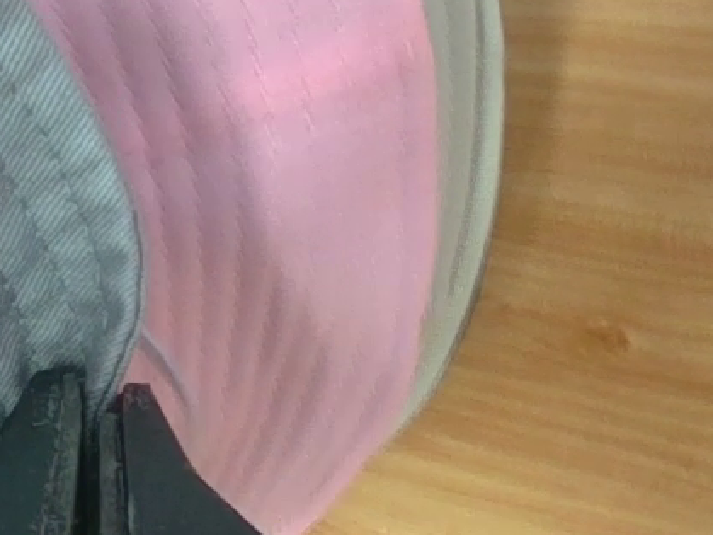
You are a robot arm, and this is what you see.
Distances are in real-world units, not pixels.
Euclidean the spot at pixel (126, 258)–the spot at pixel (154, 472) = 4 centimetres
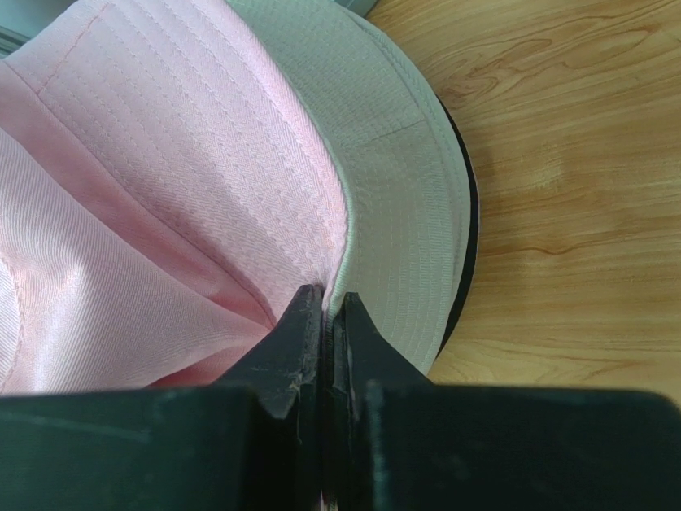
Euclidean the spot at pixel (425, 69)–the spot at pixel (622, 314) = 21 centimetres
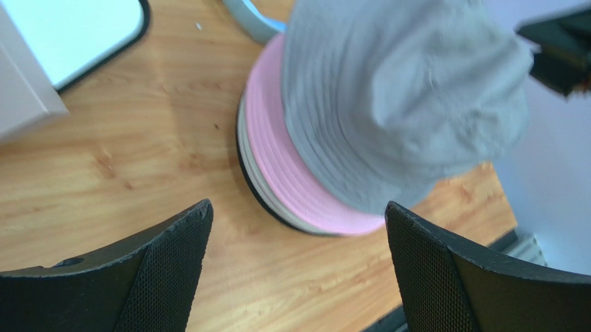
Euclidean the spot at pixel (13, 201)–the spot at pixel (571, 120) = 91 centimetres
